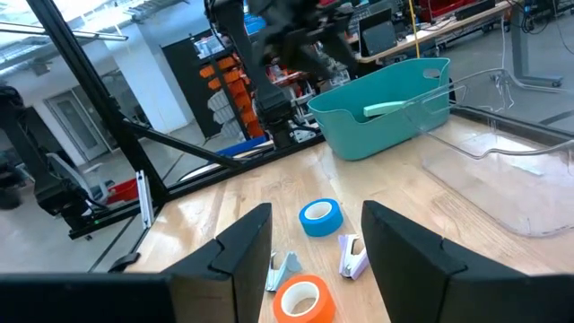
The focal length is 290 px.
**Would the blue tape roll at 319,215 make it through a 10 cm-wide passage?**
yes

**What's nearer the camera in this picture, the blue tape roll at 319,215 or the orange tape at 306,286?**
the orange tape

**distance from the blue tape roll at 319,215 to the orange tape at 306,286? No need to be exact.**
6 in

